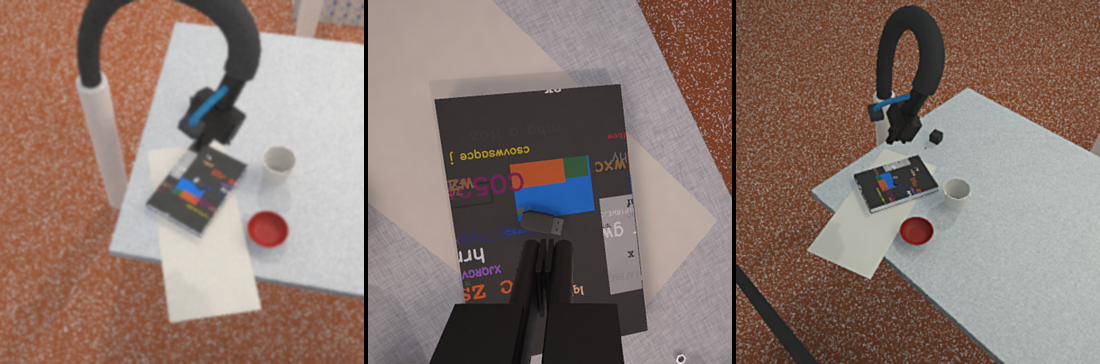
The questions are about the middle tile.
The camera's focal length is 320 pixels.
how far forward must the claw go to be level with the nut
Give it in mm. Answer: around 126 millimeters
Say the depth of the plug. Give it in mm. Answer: around 273 millimeters
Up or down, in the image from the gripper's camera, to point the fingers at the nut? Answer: down
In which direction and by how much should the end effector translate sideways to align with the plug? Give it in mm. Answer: 24 millimeters left
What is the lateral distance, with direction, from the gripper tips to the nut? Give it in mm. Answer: 113 millimeters right
